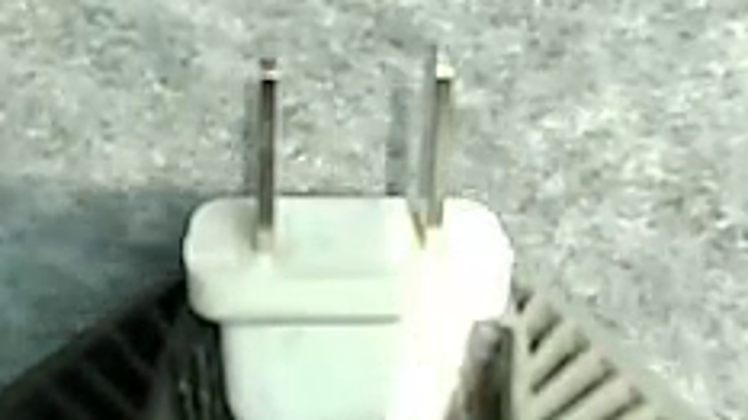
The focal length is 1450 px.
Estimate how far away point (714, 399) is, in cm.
13.3
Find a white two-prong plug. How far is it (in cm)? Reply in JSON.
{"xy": [345, 299], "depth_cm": 11.3}
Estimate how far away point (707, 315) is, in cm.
13.0
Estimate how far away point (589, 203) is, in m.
0.126
